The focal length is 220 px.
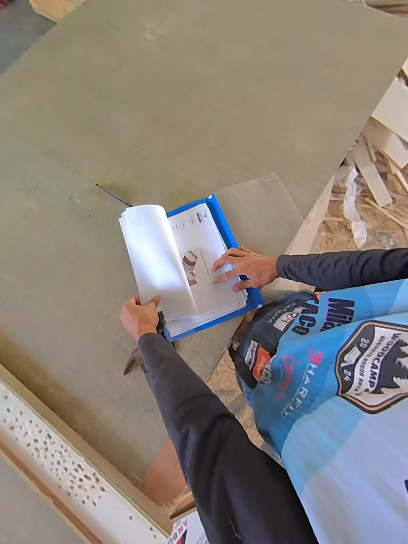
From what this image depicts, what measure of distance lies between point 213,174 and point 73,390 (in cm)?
70.0

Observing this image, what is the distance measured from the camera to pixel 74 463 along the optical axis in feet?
1.573

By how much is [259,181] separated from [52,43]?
36.12 inches

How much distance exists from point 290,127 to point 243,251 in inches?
17.77

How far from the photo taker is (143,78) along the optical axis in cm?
78.1

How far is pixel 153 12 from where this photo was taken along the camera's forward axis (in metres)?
0.829

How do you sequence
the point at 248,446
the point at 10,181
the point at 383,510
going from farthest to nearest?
the point at 10,181
the point at 248,446
the point at 383,510

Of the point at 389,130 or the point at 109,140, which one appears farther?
the point at 389,130

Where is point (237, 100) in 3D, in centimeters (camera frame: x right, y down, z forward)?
(11.3, -57.9, 73.5)

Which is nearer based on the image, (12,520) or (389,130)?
(12,520)

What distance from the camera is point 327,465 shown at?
0.207 m

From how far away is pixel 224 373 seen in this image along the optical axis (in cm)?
123.1

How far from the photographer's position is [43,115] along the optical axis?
2.397 ft

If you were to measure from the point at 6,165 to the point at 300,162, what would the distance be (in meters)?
0.917

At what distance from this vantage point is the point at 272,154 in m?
0.681

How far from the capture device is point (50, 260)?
1.983 feet

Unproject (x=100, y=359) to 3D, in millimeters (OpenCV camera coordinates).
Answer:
(-260, 221, 547)

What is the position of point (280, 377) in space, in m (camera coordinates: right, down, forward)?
(0.131, 0.180, 0.373)

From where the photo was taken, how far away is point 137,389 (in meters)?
0.530

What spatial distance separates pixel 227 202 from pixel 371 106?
0.611 meters

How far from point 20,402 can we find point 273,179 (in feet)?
2.892

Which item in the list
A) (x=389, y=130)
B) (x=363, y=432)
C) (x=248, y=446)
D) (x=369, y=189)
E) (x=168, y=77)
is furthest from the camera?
(x=369, y=189)

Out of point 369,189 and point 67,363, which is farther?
point 369,189
